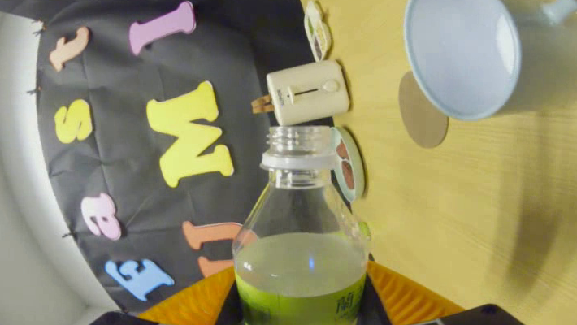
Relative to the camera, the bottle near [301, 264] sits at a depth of 9.7 cm.
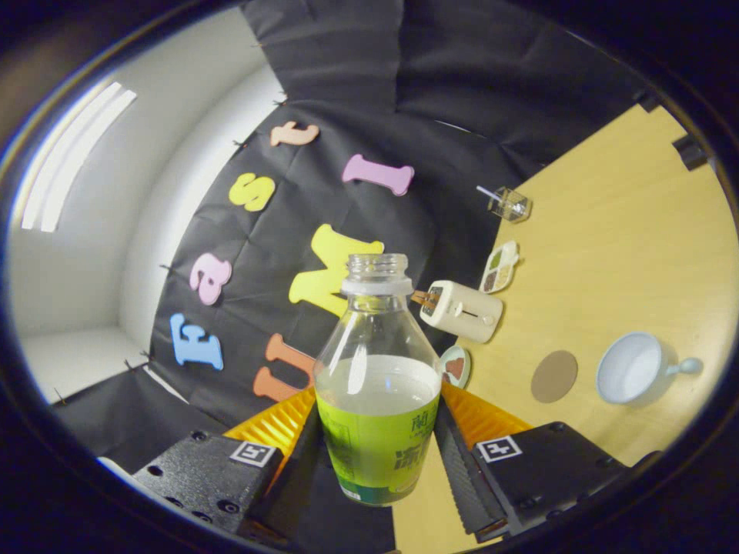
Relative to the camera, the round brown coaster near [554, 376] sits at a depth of 29.2 cm.
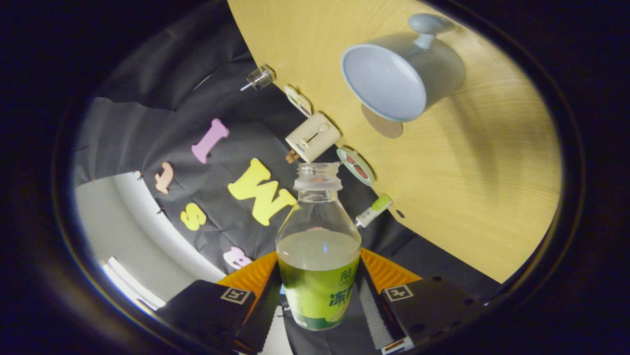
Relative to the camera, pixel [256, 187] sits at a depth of 89.2 cm.
